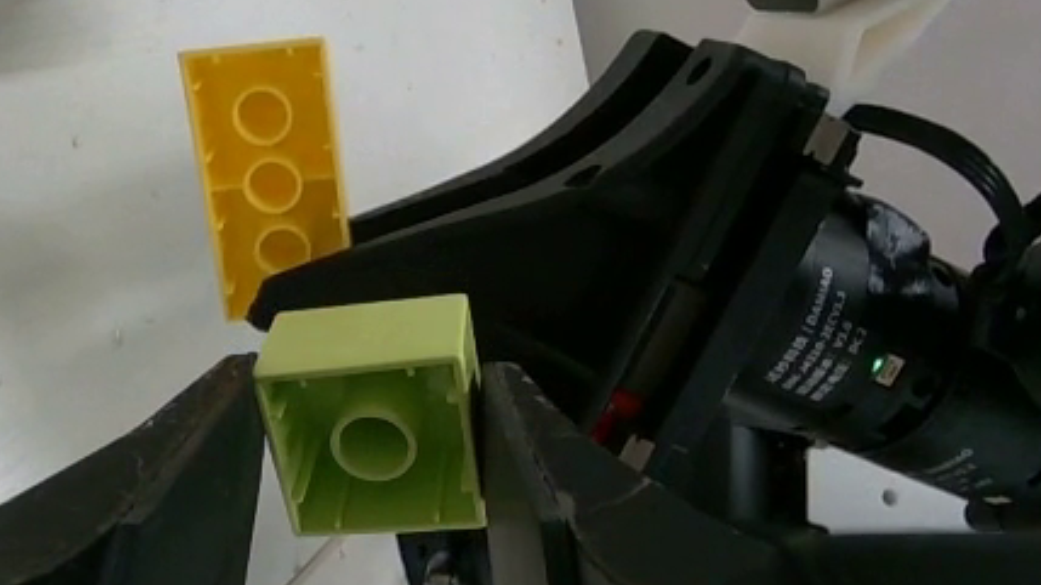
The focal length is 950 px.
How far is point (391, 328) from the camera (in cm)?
14.6
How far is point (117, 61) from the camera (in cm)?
29.9
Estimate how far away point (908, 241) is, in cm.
23.2
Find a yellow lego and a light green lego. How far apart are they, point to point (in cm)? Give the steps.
Yellow lego: at (263, 127), depth ≈ 20.9 cm
Light green lego: at (365, 384), depth ≈ 14.7 cm
Gap across the image ≈ 5.6 cm
Depth gap = 20.9 - 14.7 = 6.2 cm
Straight-line distance = √(gap across the image² + depth gap²) = √(5.6² + 6.2²) = 8.4 cm
